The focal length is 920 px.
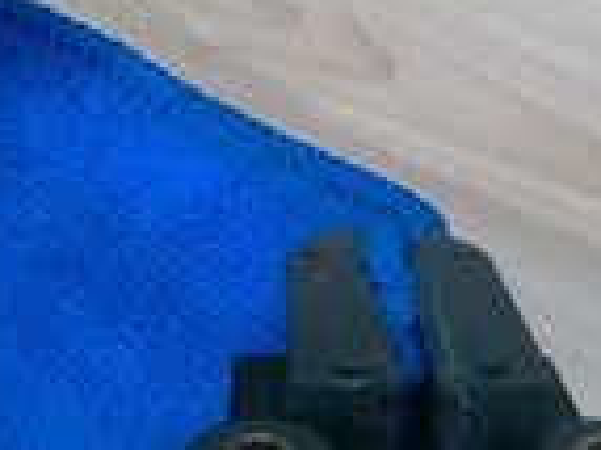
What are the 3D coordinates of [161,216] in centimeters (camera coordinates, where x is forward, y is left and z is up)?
(10.7, 1.6, 0.1)

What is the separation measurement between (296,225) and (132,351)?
0.023 meters

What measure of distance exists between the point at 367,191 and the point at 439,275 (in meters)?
0.018

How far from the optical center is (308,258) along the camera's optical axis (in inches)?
3.74

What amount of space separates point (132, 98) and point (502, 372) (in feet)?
0.210

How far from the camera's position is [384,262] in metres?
0.098

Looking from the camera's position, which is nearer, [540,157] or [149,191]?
[149,191]

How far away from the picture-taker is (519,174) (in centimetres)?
17.3

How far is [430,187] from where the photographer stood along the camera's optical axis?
0.174 m

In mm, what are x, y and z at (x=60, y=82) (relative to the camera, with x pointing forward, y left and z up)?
(123, 32, 19)

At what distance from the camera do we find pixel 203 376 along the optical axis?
0.099m

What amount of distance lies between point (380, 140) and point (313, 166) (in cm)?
7.4

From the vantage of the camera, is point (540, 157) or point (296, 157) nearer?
point (296, 157)

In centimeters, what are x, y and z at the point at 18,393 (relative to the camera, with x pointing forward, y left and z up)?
(10.7, 3.3, -2.0)

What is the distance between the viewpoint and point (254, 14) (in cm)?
20.0

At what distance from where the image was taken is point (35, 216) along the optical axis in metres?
0.115

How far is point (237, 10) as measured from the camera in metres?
0.201

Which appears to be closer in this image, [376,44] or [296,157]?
[296,157]

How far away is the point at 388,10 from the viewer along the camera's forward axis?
0.196 m

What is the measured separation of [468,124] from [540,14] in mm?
32

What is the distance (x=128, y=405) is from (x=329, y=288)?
0.028m
